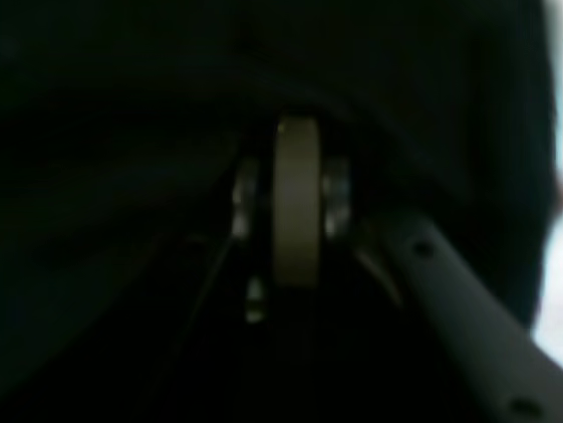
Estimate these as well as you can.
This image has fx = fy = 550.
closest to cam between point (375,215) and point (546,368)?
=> Point (546,368)
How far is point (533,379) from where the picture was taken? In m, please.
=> Approximately 0.059 metres
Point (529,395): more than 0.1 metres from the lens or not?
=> Nope
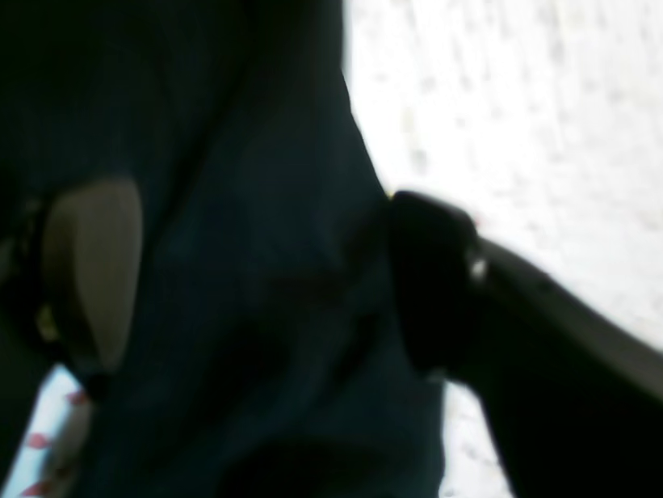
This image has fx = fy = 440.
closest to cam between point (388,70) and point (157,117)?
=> Point (157,117)
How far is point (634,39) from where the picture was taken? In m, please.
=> Approximately 0.291 metres
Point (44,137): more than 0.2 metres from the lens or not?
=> Nope
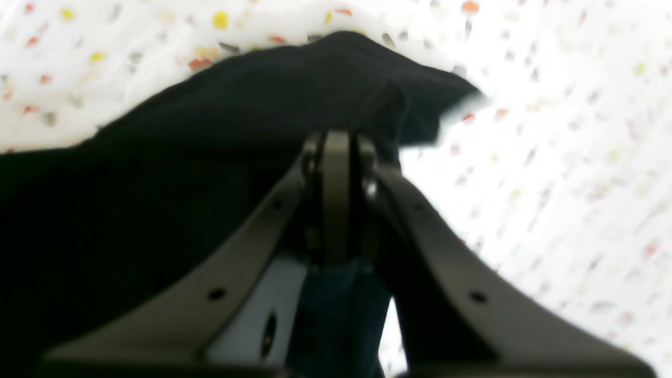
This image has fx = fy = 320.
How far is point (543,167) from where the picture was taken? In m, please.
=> Approximately 0.229 metres
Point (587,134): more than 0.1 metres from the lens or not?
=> Yep
